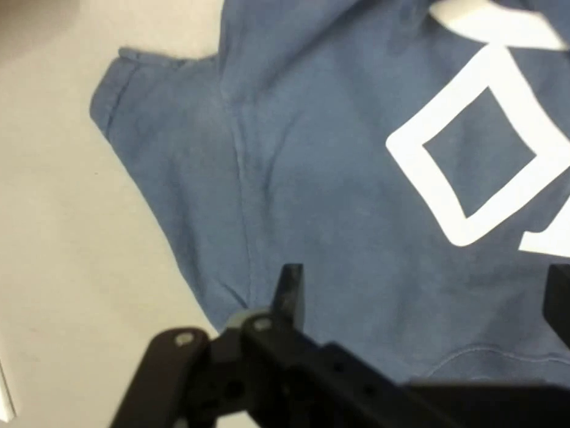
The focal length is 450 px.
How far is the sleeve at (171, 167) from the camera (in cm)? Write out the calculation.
Physical size ≈ 17.5 cm
Edges: (146, 53), (202, 308)
Size in pixels = √((202 − 146)² + (308 − 53)²) = 261 px
Depth = focal length × physical size / size in pixels = 450 × 17.5 / 261 = 30.2 cm
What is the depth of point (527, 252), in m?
0.241
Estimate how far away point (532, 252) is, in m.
0.240
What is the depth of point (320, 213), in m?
0.273
